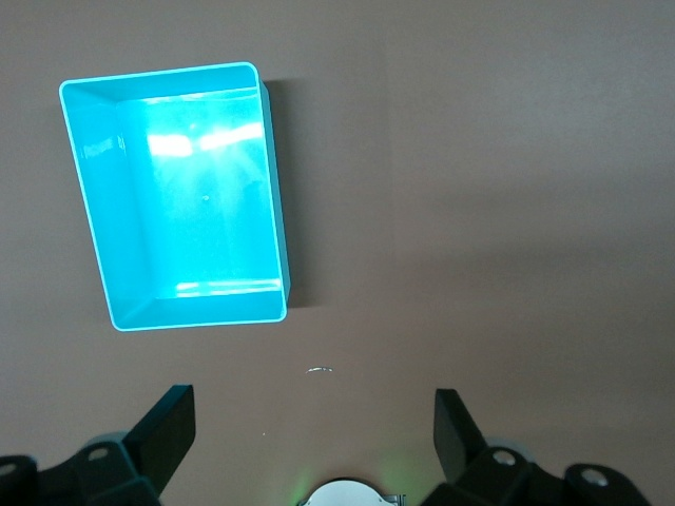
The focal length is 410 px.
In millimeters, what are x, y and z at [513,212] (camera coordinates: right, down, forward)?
(253, -66, 598)

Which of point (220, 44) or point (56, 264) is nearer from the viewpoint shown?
point (220, 44)

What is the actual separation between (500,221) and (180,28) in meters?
0.525

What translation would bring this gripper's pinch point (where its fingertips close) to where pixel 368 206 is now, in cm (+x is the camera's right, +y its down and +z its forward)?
(5.1, -13.8, 43.8)

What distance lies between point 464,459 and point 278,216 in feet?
1.564

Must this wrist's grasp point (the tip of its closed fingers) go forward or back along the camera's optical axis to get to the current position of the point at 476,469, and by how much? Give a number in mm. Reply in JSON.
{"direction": "back", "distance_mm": 62}

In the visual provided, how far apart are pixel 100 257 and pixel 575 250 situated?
67.5 cm

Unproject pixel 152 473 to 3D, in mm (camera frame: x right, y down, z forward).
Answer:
(-55, 63, 119)

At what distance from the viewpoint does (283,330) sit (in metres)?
0.653

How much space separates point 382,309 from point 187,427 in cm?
50.8

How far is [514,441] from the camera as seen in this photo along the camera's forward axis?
2.260 ft

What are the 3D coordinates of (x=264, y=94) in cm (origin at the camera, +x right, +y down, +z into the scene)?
(-9.9, -21.1, 52.6)

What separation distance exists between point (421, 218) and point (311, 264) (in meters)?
0.178

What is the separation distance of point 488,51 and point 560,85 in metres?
0.110

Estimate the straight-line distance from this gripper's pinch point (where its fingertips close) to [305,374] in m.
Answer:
0.525

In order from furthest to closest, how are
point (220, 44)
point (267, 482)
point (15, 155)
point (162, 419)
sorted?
point (267, 482) → point (15, 155) → point (220, 44) → point (162, 419)

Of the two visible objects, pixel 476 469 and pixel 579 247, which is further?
pixel 579 247

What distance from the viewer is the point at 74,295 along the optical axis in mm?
649

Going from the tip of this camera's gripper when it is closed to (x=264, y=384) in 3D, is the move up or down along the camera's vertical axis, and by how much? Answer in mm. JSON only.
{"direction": "down", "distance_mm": 148}

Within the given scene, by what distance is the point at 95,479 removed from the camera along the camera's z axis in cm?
9.6

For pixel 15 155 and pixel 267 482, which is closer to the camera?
pixel 15 155

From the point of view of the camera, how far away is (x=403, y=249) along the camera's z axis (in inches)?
24.26

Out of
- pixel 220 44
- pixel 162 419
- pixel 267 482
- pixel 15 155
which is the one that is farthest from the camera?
pixel 267 482

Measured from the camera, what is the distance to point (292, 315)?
2.122ft

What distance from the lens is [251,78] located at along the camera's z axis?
525 millimetres

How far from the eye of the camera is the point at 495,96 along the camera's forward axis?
22.08 inches

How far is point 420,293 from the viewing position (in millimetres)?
632
